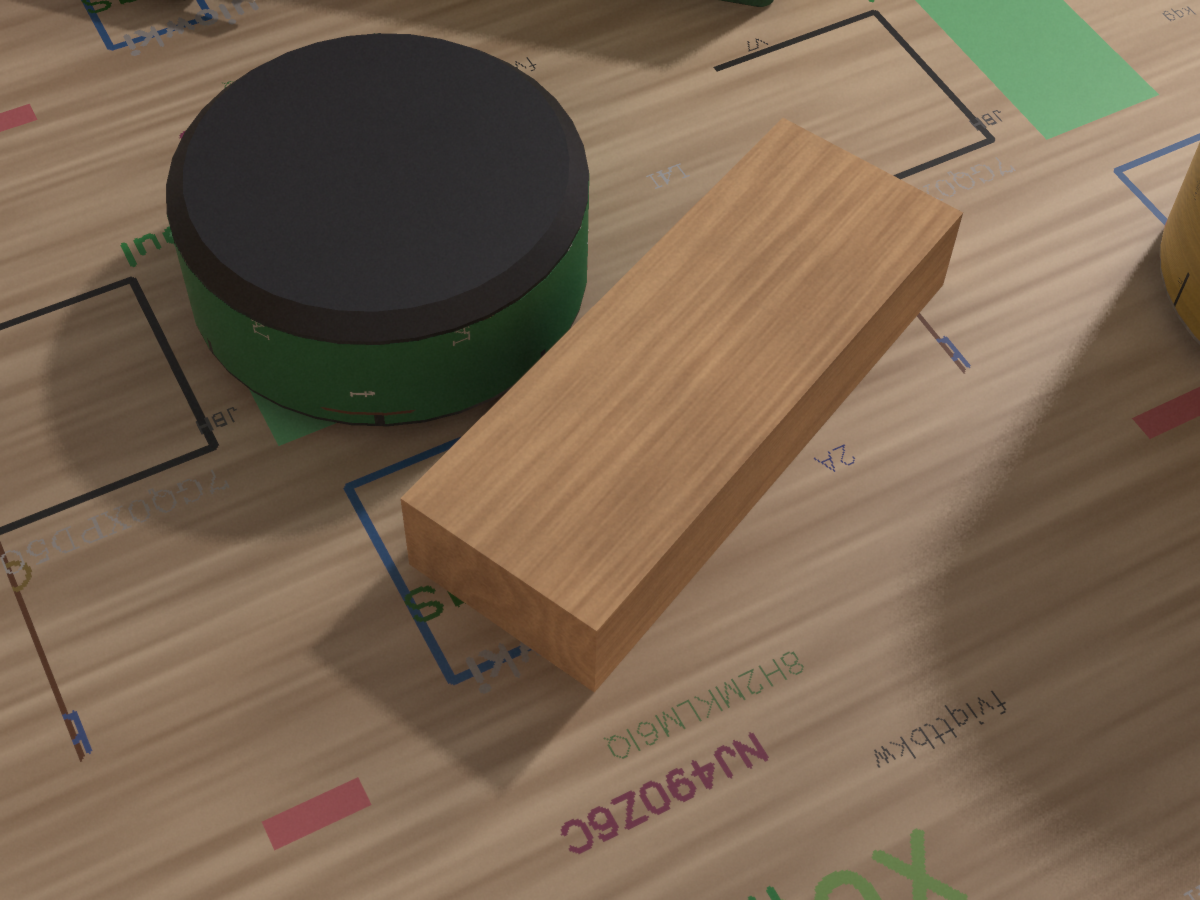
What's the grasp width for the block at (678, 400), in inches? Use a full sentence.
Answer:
A grasp on the block at (678, 400) requires a jaw opening of about 1.9 in.
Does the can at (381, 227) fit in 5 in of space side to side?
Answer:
Yep.
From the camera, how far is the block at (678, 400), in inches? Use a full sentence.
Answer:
The depth at the block at (678, 400) is 13.0 in.
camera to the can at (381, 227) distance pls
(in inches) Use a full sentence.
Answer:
Measured from the camera, the can at (381, 227) is 13.3 in away.
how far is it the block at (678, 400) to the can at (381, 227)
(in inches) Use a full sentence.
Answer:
The real-world distance between the block at (678, 400) and the can at (381, 227) is approximately 2.6 in.
